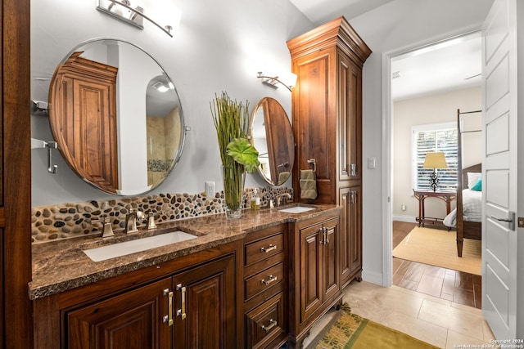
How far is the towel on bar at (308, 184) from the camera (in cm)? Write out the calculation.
Opposite edges: (306, 169), (309, 199)
Real size ≈ 28.6 cm
Apparent size = √((309 - 306)² + (199 - 169)²) = 30 px
Focal length ≈ 250 px
Distance = focal length · real size / apparent size = 250 · 28.6 / 30 = 238.3 cm
